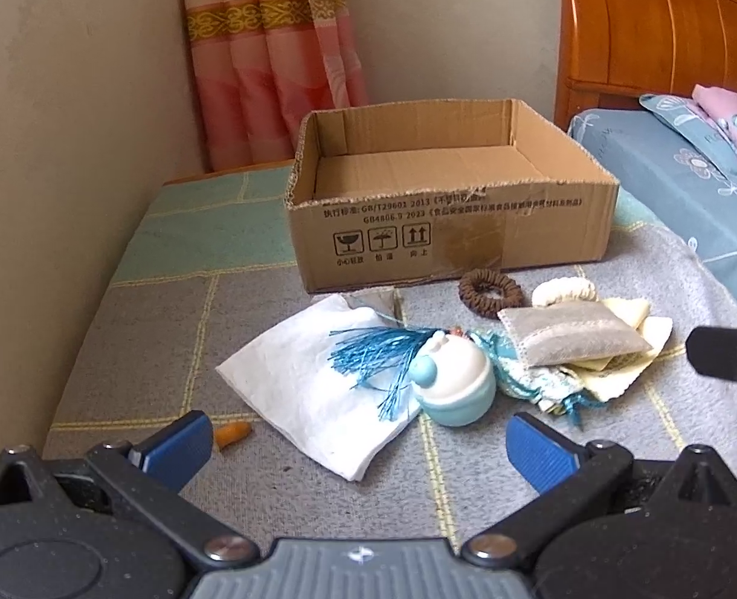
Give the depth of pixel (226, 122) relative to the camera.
Depth: 786 mm.

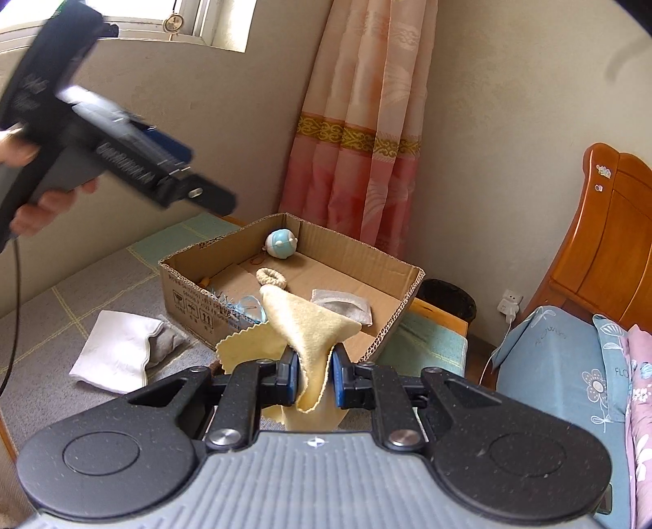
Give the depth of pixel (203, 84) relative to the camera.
Depth: 464 mm.

